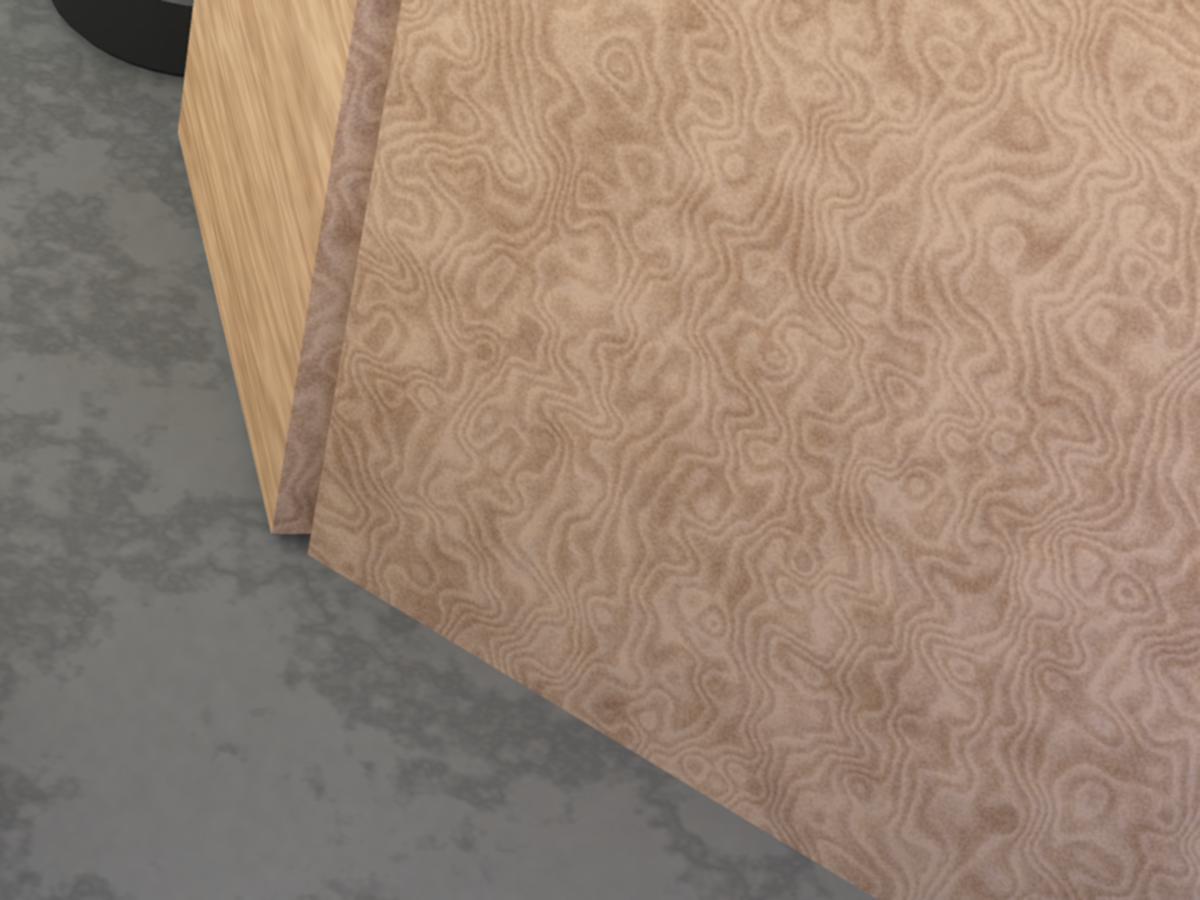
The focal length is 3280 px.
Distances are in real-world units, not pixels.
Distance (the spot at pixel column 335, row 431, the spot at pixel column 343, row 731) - 3.3 inches
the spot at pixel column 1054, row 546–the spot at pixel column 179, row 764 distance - 9.4 inches
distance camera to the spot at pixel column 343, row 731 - 34.7 inches
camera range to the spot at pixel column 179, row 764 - 33.9 inches
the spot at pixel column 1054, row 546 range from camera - 30.8 inches
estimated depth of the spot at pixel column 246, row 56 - 37.8 inches
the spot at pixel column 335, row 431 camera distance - 35.5 inches
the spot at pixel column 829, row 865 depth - 34.4 inches
